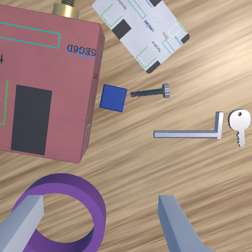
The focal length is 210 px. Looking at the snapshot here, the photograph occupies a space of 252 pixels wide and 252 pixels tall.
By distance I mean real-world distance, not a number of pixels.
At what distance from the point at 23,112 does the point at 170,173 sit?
160 mm

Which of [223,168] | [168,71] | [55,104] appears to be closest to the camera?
[55,104]

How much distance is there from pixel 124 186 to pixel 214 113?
125 millimetres

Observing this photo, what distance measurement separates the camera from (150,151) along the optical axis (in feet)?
0.76

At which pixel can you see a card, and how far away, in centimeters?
(143, 28), 20.7 centimeters

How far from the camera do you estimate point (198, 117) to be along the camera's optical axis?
8.86 inches

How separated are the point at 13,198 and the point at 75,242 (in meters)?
0.09

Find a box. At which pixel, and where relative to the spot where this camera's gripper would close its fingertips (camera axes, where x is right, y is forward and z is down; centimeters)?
(24, 80), offset (-6.4, 3.4, -8.5)

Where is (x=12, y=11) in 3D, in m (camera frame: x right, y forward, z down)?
(-0.084, 0.155, -0.085)

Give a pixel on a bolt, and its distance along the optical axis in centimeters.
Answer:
(154,92), 21.0 centimeters

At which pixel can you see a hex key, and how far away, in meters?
(194,132), 0.220 meters

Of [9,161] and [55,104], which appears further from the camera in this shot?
[9,161]

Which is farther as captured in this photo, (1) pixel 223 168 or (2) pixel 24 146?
(1) pixel 223 168

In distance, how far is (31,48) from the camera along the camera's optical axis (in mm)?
160

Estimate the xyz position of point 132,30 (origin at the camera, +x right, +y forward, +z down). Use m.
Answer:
(0.006, 0.207, -0.093)

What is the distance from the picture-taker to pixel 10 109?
0.553 ft

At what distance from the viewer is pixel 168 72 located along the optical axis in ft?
0.71

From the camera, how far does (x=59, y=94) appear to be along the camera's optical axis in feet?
0.55

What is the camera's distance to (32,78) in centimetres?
16.5

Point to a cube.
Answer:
[113, 97]

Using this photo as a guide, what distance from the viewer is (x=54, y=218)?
0.24m

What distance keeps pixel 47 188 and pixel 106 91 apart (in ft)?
0.37
